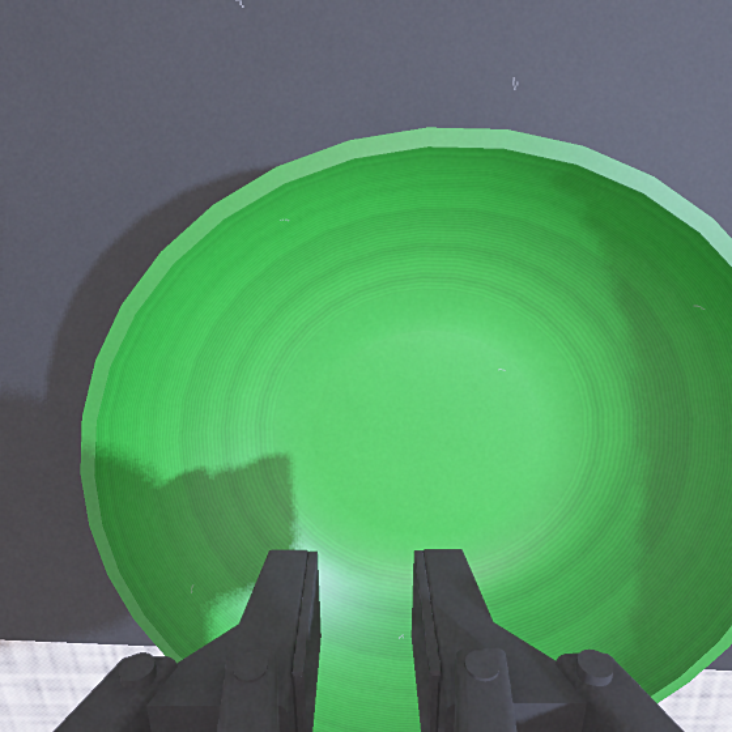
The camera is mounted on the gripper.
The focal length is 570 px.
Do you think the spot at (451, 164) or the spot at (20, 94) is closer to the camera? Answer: The spot at (451, 164), it seems.
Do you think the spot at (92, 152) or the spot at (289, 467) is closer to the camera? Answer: The spot at (92, 152), it seems.
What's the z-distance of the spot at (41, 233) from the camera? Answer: Roughly 14.2 cm from the viewpoint.
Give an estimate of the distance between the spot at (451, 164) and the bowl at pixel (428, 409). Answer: About 6.7 cm, straight-line.
